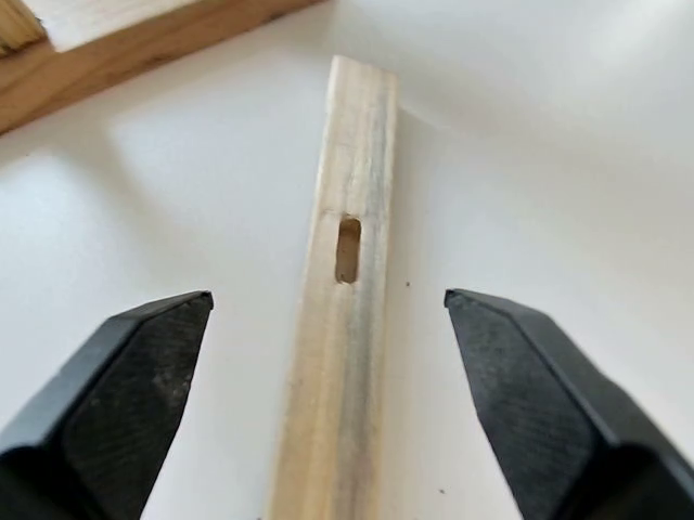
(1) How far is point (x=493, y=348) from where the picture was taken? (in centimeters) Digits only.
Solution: 7.5
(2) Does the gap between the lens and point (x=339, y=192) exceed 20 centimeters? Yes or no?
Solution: no
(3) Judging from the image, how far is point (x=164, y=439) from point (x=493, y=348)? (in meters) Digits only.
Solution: 0.078
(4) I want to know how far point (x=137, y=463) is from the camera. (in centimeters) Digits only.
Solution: 6.5
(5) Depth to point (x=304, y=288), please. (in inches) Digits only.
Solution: 4.8
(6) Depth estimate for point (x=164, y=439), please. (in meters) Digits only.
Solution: 0.075
